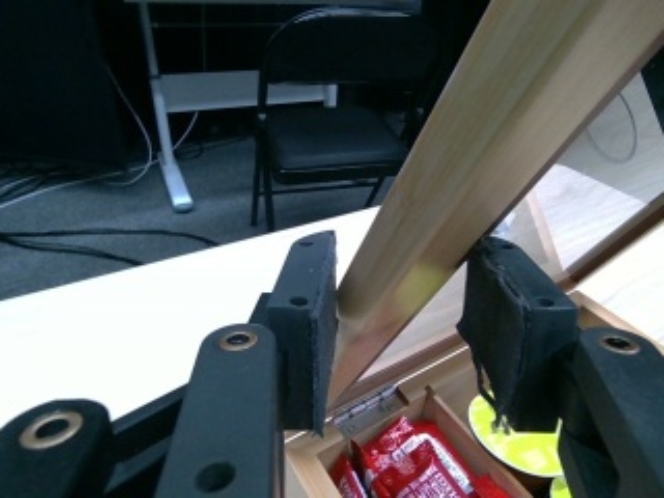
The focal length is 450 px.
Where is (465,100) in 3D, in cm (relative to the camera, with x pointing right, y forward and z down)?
(2.1, 7.0, -2.4)

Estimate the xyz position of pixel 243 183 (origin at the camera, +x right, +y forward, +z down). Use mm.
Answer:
(-376, 1981, -283)

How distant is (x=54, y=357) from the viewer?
1.111 feet

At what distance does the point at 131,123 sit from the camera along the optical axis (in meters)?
1.965

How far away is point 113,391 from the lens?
316mm

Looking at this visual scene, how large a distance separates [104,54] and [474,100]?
175.9 centimetres

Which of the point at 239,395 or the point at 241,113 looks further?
the point at 241,113

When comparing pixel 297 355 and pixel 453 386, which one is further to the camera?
pixel 453 386

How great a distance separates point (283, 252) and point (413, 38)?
0.799 metres

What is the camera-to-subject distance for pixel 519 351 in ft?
0.243

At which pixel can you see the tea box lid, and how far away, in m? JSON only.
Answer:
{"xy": [507, 133], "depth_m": 0.065}

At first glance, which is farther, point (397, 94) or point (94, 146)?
point (397, 94)

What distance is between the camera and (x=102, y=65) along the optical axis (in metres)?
1.518

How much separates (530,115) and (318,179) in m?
1.140

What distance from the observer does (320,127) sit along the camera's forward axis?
4.495 ft

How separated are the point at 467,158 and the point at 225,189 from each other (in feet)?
6.313

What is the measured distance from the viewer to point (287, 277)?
0.090 meters

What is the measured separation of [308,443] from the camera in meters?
0.207
